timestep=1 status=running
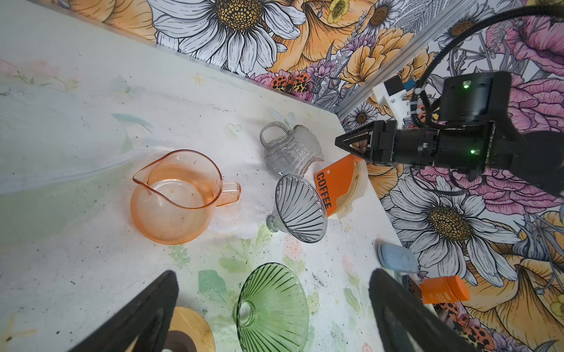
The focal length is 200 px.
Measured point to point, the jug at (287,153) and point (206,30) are 0.331 meters apart.
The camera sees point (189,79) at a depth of 0.431 meters.
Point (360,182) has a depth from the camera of 0.477 meters.
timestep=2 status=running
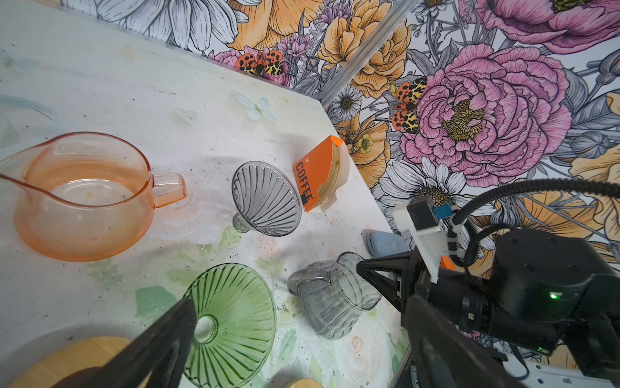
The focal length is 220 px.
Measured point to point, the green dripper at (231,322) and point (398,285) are 0.218 meters apart.
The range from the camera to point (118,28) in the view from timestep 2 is 0.402 meters.
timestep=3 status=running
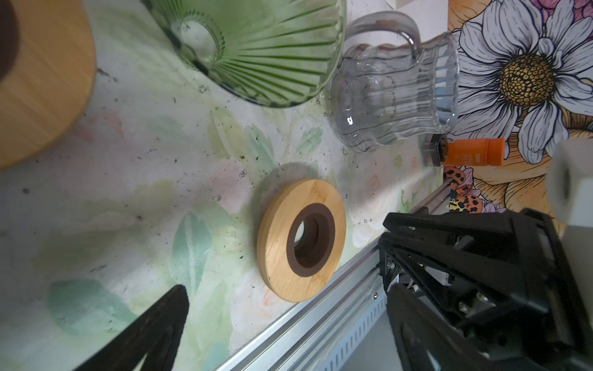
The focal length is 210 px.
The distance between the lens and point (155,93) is 0.122 meters.
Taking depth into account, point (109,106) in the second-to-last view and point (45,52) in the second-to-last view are 0.096 meters apart.
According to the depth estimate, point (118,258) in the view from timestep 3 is 0.116 meters from the camera.
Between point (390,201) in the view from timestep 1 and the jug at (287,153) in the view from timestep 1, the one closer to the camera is the jug at (287,153) in the view from timestep 1.
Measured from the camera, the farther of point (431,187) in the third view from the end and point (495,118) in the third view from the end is point (431,187) in the third view from the end.
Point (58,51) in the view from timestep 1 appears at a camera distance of 0.298 meters.
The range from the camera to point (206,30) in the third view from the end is 0.457 meters.
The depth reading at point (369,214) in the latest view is 0.300 meters.
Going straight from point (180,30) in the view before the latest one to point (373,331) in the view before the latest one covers 0.699 meters.
